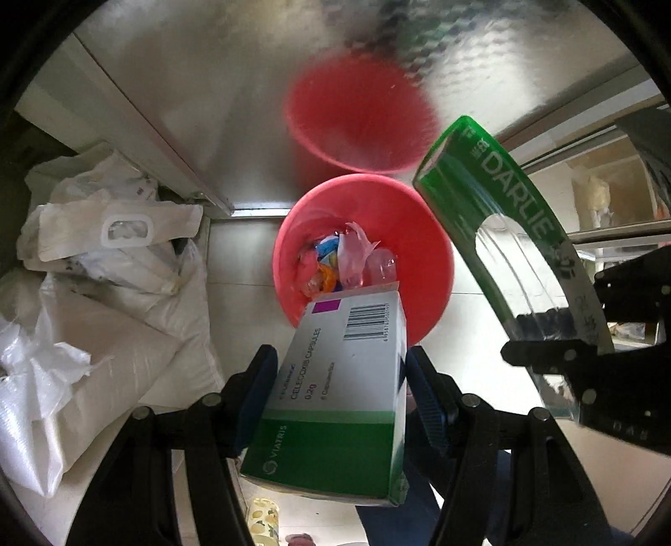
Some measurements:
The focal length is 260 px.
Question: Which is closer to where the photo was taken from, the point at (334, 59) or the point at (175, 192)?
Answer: point at (334, 59)

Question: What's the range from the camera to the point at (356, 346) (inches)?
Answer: 4.5

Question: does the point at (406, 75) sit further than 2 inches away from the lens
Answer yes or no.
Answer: Yes.

